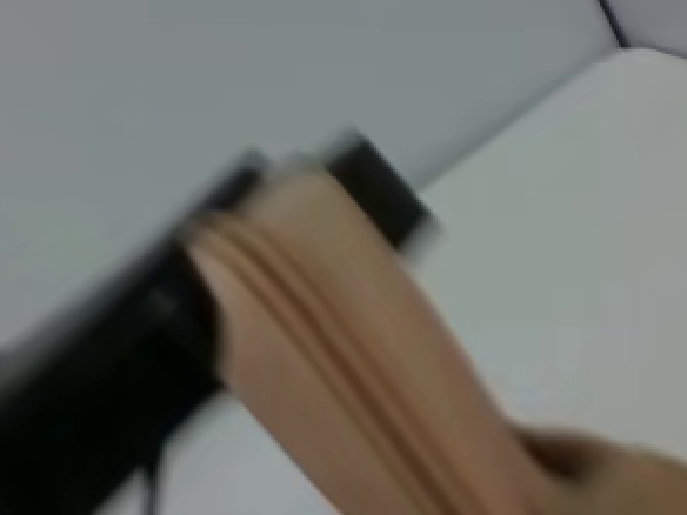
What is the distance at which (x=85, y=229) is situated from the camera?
80.1 centimetres

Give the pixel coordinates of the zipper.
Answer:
(365, 417)

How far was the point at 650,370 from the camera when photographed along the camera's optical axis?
61.1 cm

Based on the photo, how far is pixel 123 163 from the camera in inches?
31.43

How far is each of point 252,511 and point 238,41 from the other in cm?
28.0

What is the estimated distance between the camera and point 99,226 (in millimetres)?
803

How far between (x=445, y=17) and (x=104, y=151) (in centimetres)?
22.4

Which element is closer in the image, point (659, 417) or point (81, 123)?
point (659, 417)

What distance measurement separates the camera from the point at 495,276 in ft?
2.392

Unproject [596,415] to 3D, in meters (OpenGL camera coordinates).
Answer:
(0.106, -0.066, -0.607)

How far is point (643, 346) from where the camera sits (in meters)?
0.626

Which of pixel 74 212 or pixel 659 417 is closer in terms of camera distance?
pixel 659 417

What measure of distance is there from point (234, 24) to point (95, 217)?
13.5 cm

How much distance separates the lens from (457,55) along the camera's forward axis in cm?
86.8

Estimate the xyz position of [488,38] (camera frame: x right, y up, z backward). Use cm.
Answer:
(8.9, 13.5, -87.3)

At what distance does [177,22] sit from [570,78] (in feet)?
0.852

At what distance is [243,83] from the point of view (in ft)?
2.670
